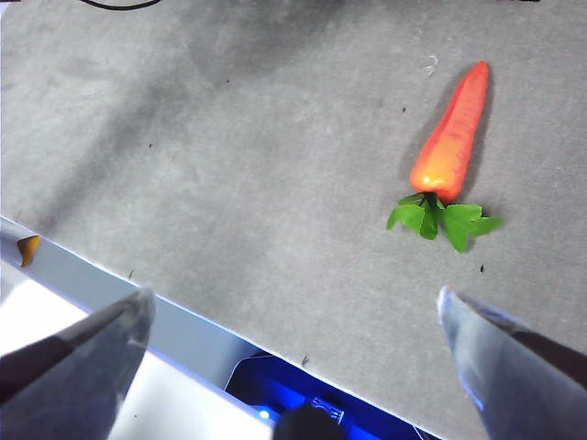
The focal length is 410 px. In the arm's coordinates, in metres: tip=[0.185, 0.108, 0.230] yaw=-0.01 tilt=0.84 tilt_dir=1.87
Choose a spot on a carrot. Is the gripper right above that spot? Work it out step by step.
Carrot: pixel (438, 171)
Going straight down, the gripper lands at: (390, 361)
Error right in the picture ≈ 0.055 m
Error up in the picture ≈ 0.137 m
Picture right, in the arm's axes = (cos(yaw), sin(yaw)) = (cos(-0.01), sin(-0.01)) = (1.000, -0.010)
Picture up, in the arm's axes = (-sin(yaw), cos(yaw)) = (0.010, 1.000)
Move = error right × picture right + error up × picture up = 0.055 × (1.000, -0.010) + 0.137 × (0.010, 1.000) = (0.056, 0.136) m
Goal = tip + move = (0.185, 0.108) + (0.056, 0.136) = (0.241, 0.244) m
Distance to move = √(0.056² + 0.136²) = 0.147 m
Lined up (within 0.02 m)? 0.147 ≥ 0.02, so no
